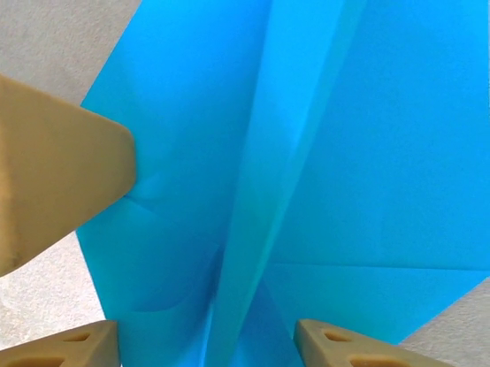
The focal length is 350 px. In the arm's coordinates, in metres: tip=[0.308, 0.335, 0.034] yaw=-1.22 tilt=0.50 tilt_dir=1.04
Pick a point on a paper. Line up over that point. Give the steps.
Paper: at (345, 227)
Going straight down, the gripper lands at: (211, 330)
Gap right in the image: about 0.034 m
Gap up in the image: about 0.028 m
Image right, in the arm's axes = (cos(yaw), sin(yaw)) = (cos(-1.22), sin(-1.22)) = (0.344, -0.939)
Image up, in the arm's axes = (-sin(yaw), cos(yaw)) = (0.939, 0.344)
Move = gap right * image right + gap up * image up = 0.034 * (0.344, -0.939) + 0.028 * (0.939, 0.344) = (0.038, -0.022) m
Goal = tip + move = (0.308, 0.335) + (0.038, -0.022) = (0.346, 0.313) m
Distance to move = sqrt(0.038^2 + (-0.022)^2) = 0.044 m
Lined up before moving (within 0.02 m)? 0.044 >= 0.02, so no
